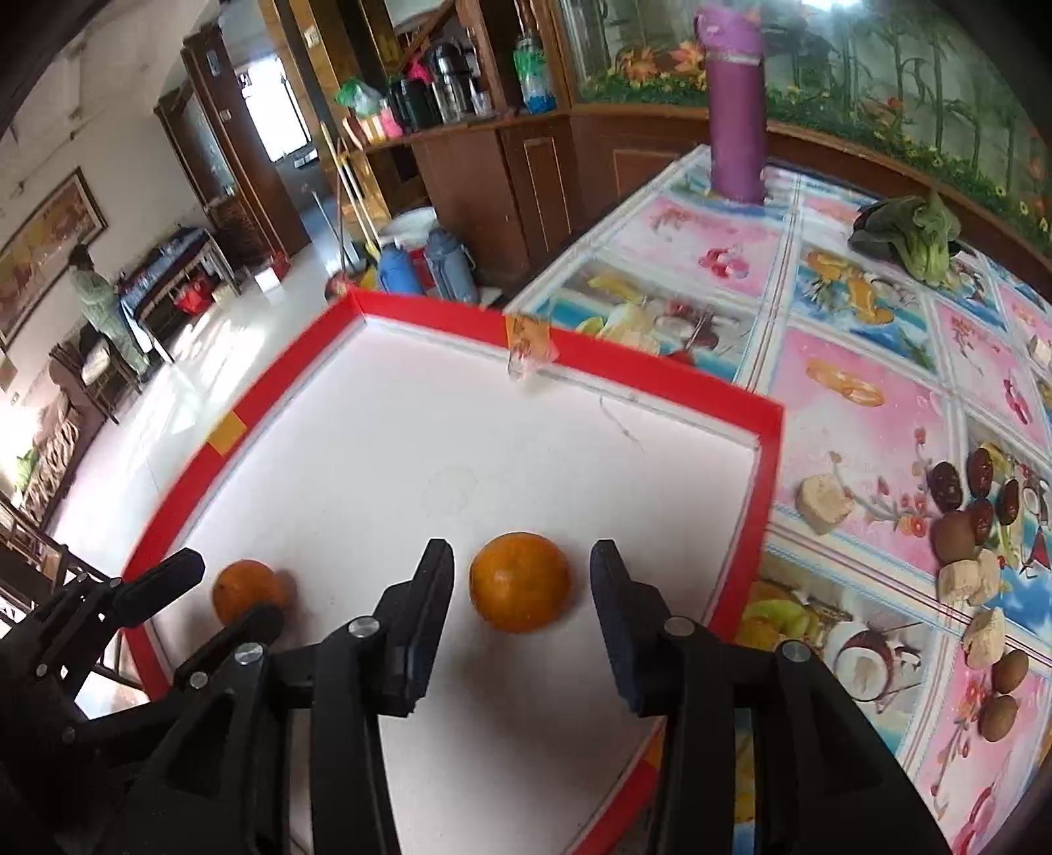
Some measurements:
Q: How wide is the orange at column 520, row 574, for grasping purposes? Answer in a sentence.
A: Side to side, the width of the orange at column 520, row 574 is about 0.032 metres.
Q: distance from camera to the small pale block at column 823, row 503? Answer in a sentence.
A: From where the picture was taken, the small pale block at column 823, row 503 is about 0.132 metres away.
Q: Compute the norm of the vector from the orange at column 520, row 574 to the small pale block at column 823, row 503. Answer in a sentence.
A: distance from the orange at column 520, row 574 to the small pale block at column 823, row 503 is roughly 0.127 metres
